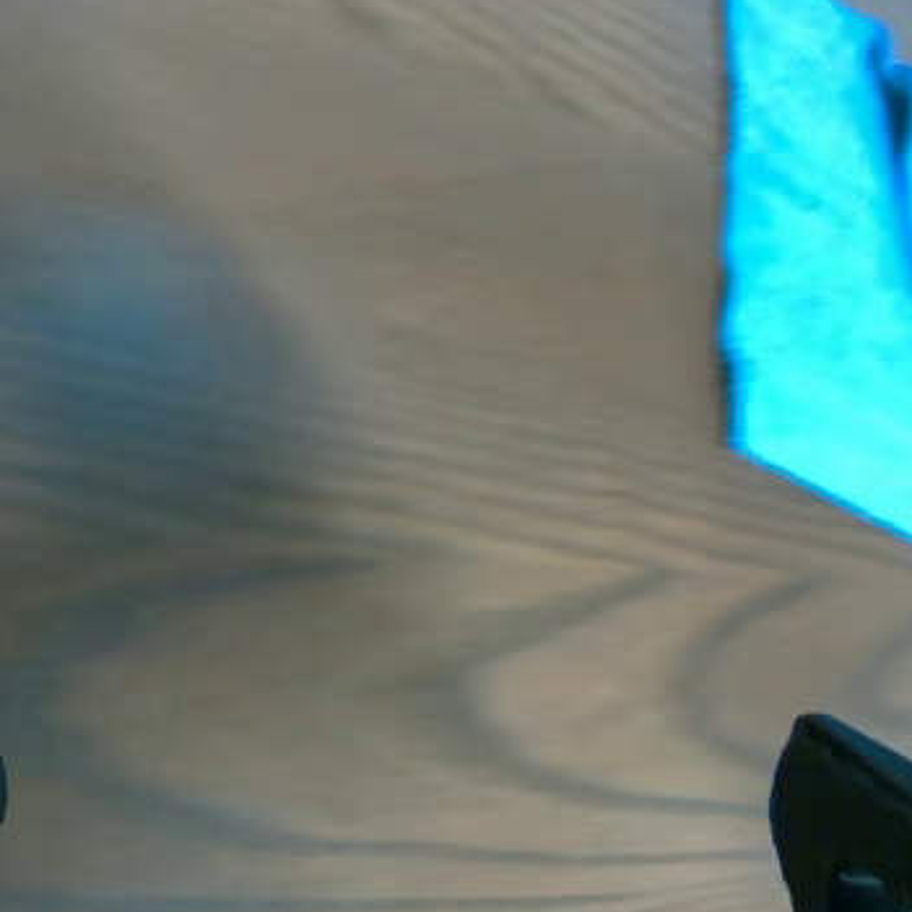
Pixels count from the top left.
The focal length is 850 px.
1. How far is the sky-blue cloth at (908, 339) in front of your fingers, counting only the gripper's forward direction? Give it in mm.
316 mm
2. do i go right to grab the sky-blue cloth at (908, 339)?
yes
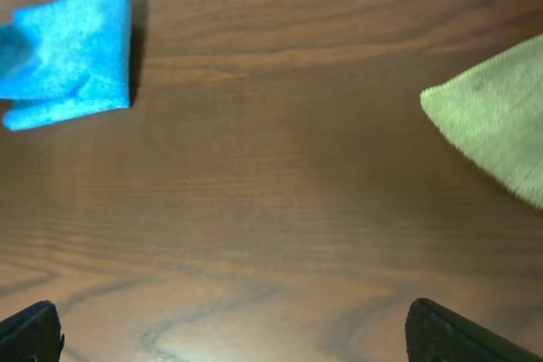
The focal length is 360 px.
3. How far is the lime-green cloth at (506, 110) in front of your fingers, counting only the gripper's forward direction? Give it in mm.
151 mm
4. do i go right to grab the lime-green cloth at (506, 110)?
yes
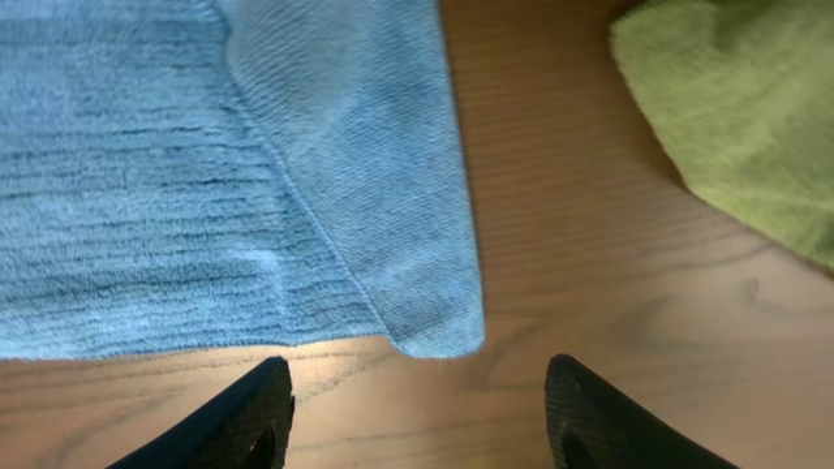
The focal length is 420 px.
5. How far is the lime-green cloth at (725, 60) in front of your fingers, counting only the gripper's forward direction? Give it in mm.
108 mm
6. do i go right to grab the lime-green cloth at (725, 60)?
yes
